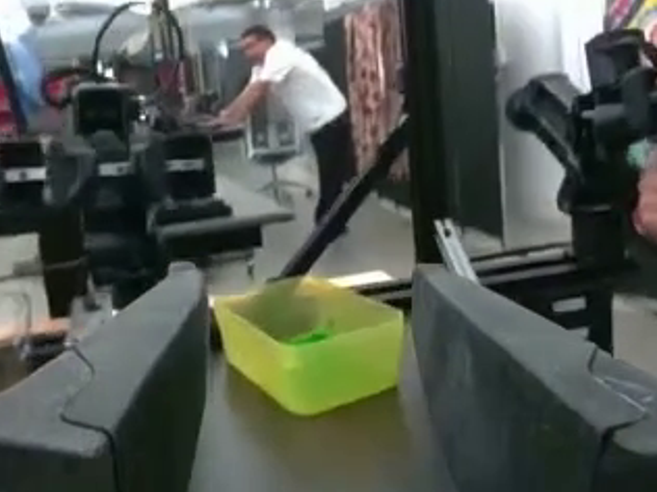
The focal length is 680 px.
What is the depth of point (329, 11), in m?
5.082
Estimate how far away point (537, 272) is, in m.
0.849
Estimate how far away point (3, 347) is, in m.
0.769
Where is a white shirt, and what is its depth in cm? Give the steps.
Pixel: (302, 88)
Endpoints: (267, 53), (333, 119)
Size in the image = √((333 − 267)² + (119 − 53)²) = 93 px
Actual size ≈ 63.7 cm
Depth = focal length × actual size ÷ size in the image = 680 × 63.7 ÷ 93 = 465.8 cm
